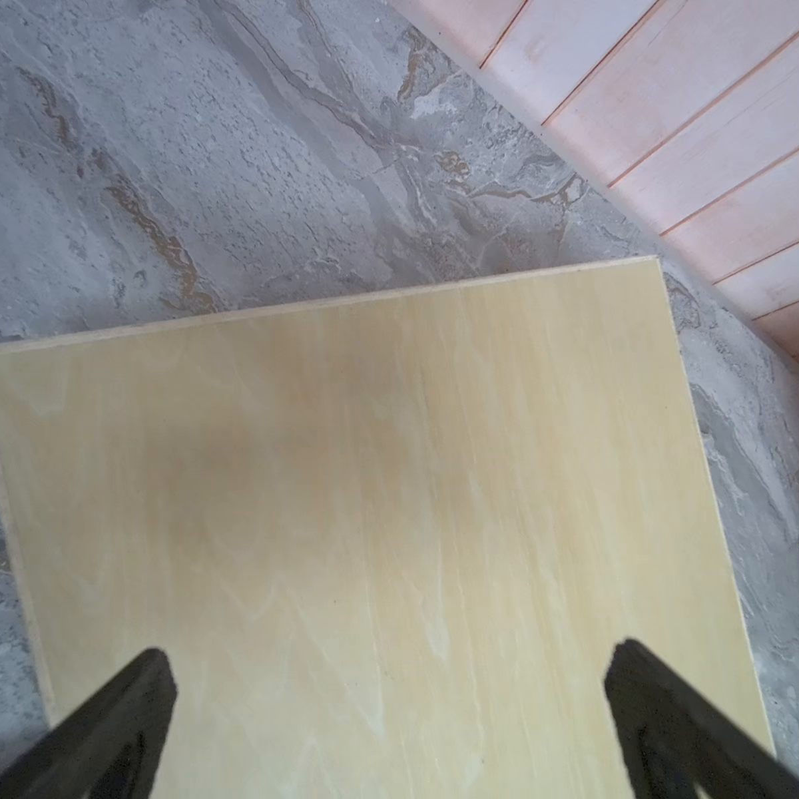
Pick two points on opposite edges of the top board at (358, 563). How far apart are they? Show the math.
Physical span ≈ 29.9 cm
Opposite edges: (25, 611), (716, 513)
Span in the image = √((716 − 25)² + (611 − 513)²) = 698 px
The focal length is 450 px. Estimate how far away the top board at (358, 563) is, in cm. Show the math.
Distance = focal length × physical span ÷ span in the image = 450 × 29.9 ÷ 698 = 19.3 cm
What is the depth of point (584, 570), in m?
0.194
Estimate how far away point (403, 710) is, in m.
0.165
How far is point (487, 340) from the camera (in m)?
0.198
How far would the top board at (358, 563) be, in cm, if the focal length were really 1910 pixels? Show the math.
Distance = focal length × physical span ÷ span in the image = 1910 × 29.9 ÷ 698 = 81.8 cm
